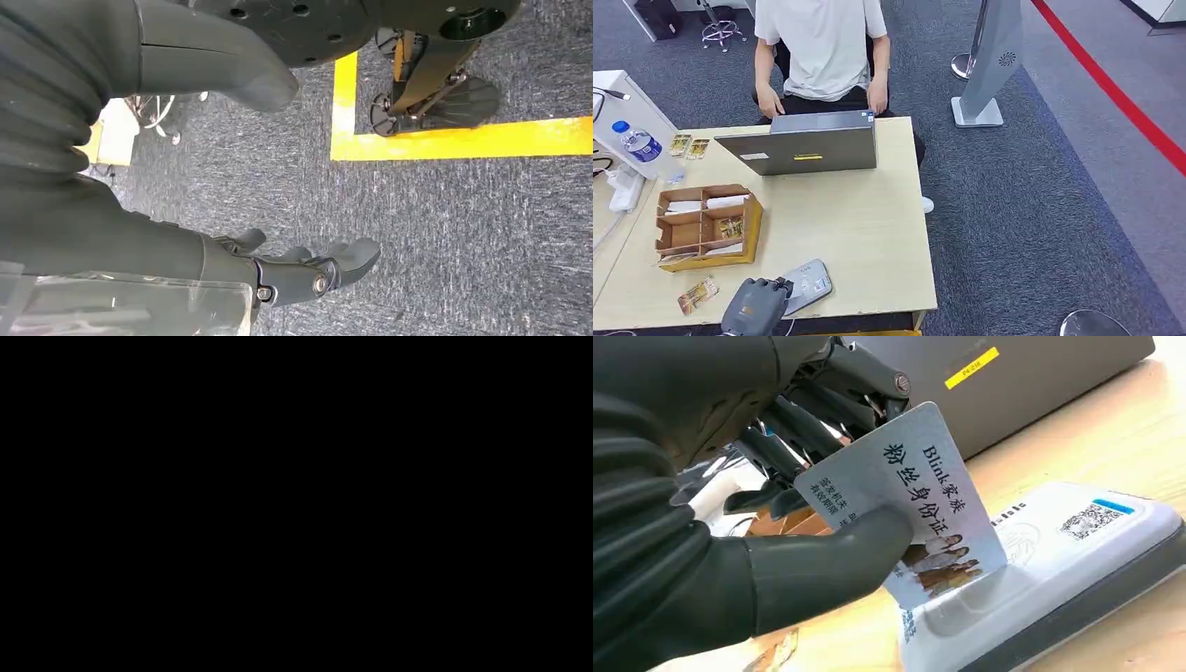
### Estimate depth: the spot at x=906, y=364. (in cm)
40.8

